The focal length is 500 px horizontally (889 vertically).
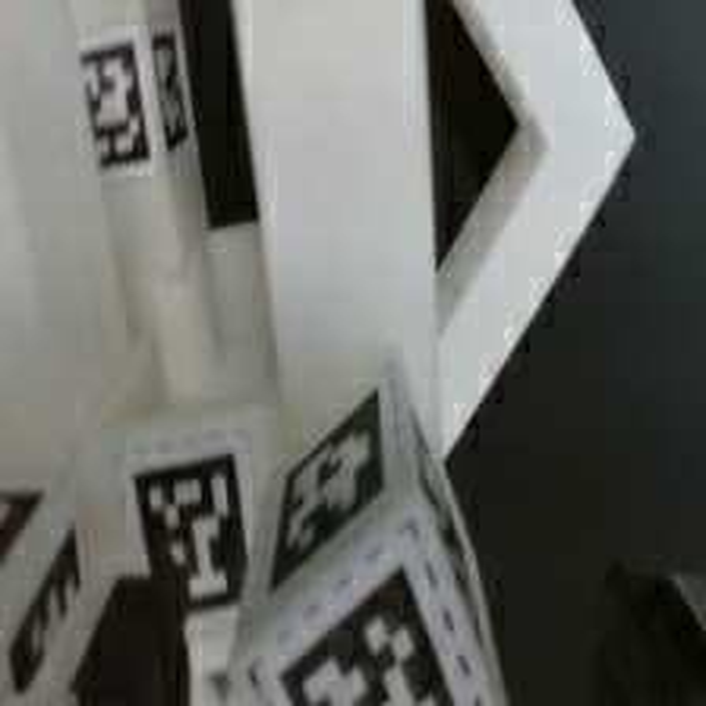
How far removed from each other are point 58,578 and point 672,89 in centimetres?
21.3

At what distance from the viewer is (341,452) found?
0.296 ft

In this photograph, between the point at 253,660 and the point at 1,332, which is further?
the point at 1,332

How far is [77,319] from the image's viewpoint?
10.7 cm

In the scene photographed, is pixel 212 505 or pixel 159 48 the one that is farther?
pixel 159 48

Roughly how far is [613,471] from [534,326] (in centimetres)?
5.4

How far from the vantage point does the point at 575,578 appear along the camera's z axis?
0.739 ft

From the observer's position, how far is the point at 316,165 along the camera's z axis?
0.09 meters

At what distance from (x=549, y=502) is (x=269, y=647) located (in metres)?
0.17

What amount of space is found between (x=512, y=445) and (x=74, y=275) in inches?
6.58

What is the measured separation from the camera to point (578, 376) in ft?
0.68

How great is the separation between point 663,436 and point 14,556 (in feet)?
0.75

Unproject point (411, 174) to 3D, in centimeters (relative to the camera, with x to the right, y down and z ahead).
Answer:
(1.0, -1.8, 9.2)

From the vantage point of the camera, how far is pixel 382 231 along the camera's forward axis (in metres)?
0.09

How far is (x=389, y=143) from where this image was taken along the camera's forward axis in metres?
0.09

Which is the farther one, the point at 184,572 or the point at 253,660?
the point at 184,572

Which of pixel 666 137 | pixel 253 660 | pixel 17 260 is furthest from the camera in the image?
pixel 666 137

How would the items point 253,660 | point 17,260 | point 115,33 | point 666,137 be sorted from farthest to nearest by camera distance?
point 666,137, point 115,33, point 17,260, point 253,660

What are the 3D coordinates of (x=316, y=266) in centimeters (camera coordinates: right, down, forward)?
(-0.8, -0.9, 9.5)

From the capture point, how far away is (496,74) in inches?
6.84

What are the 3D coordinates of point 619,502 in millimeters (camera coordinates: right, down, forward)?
(114, 38, 219)

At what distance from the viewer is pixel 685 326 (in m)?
0.20

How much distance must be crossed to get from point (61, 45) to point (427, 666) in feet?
0.36
